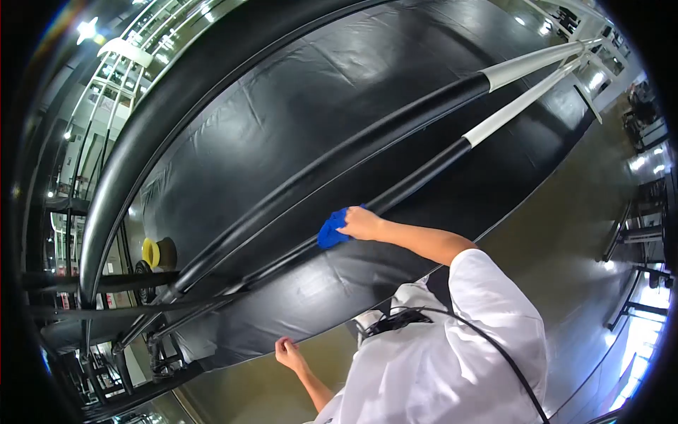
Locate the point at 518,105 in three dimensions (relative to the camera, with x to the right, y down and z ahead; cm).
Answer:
(67.3, -46.6, 56.6)

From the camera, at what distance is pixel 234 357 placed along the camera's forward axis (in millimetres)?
1200

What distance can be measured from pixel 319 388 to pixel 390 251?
2.299 feet

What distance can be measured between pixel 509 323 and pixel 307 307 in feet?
3.477

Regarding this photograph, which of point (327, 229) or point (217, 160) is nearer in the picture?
point (327, 229)

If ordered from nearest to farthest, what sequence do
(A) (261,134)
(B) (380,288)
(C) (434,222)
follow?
(B) (380,288), (A) (261,134), (C) (434,222)

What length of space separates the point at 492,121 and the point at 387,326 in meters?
0.777

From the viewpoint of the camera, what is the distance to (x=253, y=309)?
112.5 centimetres

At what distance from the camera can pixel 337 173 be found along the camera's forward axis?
1.252ft

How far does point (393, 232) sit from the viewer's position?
1.798 feet

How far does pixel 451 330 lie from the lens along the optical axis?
0.266m

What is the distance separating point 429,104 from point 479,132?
1.259ft

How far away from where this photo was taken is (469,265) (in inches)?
14.03

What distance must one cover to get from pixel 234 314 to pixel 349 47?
2.043 metres

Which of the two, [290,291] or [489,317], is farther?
[290,291]

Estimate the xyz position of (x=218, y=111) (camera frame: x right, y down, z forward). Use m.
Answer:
(-1.039, -0.893, 1.347)

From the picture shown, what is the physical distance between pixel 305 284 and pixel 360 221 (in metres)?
0.699

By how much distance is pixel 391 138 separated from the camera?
0.369 meters

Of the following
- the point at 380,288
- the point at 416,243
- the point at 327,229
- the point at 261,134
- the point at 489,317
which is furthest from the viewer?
the point at 261,134

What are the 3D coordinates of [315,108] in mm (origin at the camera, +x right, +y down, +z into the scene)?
(-193, -686, 1163)

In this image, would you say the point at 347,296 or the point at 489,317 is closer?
the point at 489,317

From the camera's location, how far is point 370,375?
0.313 m

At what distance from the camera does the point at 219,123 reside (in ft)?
4.328
